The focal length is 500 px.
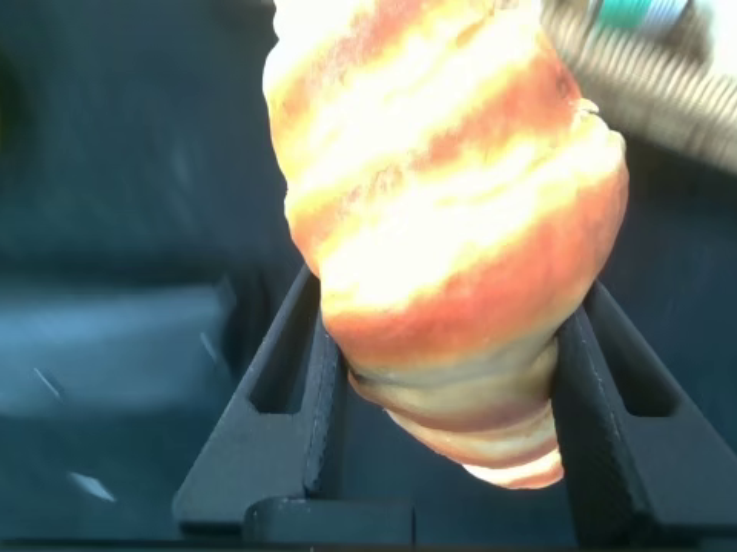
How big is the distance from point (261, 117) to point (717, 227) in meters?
0.217

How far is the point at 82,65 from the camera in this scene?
23.3 cm

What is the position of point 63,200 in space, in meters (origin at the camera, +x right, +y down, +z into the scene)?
(-0.144, -0.036, 0.247)

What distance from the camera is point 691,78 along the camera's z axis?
5.91 inches

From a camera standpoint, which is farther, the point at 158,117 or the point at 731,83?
the point at 158,117

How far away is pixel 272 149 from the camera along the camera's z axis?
0.764 ft

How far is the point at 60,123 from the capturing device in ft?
0.786

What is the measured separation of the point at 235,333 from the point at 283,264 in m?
0.039

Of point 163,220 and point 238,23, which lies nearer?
point 238,23

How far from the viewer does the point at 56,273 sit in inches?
10.01

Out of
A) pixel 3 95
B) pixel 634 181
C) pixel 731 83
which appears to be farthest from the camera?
pixel 3 95

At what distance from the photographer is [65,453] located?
27.5cm

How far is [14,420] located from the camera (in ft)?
0.897

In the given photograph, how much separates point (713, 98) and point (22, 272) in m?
0.303

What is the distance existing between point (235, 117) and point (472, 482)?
21.6cm

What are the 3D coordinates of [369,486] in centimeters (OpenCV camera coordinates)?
(0.1, 11.2, 26.4)

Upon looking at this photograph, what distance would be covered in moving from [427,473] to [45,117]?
0.253 meters

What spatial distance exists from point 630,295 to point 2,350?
288mm

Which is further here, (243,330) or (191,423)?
(191,423)

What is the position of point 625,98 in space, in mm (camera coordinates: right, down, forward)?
(92, -64, 172)

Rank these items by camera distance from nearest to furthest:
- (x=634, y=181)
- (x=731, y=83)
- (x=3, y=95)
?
1. (x=731, y=83)
2. (x=634, y=181)
3. (x=3, y=95)

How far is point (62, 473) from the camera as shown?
27.7 centimetres

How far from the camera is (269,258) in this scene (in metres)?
0.243
